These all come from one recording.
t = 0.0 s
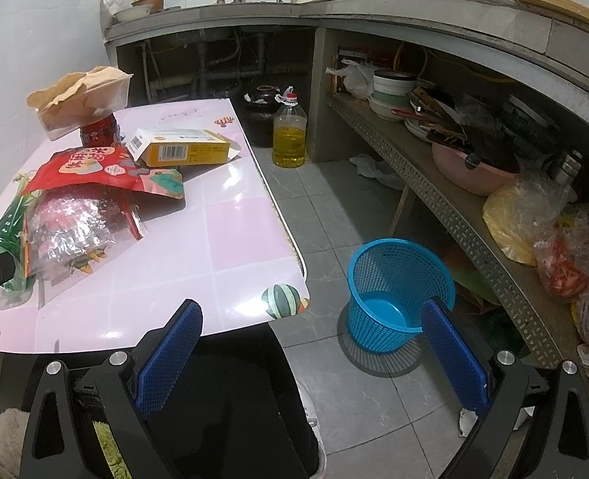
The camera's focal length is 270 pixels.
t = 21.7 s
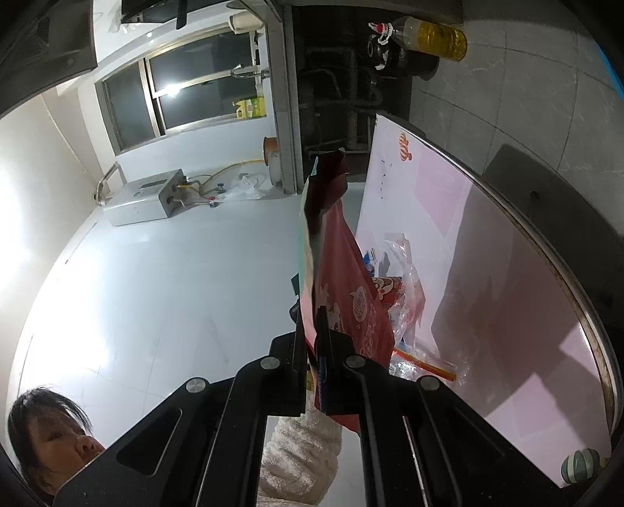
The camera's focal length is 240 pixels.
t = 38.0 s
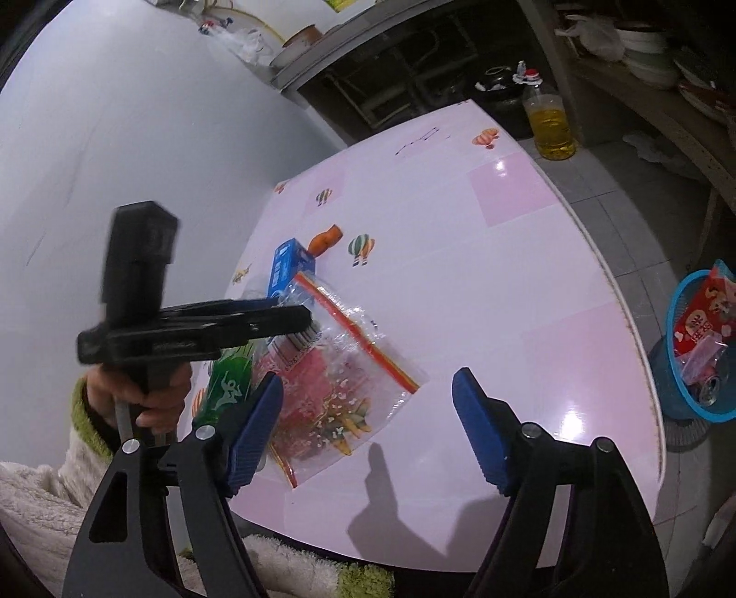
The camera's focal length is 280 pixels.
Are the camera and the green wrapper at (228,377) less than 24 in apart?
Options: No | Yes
Yes
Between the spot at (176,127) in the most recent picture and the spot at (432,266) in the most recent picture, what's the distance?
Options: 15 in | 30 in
30 in
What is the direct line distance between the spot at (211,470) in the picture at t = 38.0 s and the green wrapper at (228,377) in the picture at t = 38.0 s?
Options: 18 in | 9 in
9 in
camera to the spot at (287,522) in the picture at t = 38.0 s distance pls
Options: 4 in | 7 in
7 in
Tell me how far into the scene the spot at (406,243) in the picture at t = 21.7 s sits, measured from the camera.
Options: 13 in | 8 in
13 in
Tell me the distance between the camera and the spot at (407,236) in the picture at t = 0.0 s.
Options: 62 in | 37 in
37 in
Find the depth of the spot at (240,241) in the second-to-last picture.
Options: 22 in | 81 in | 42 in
42 in
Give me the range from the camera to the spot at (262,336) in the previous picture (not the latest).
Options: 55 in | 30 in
30 in
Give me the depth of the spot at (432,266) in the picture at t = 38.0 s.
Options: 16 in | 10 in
10 in
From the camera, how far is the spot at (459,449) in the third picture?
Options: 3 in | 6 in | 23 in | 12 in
6 in
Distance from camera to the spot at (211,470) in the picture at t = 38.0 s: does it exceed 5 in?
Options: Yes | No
No
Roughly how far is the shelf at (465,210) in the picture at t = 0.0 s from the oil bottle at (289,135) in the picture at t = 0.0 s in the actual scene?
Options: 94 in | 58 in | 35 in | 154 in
35 in
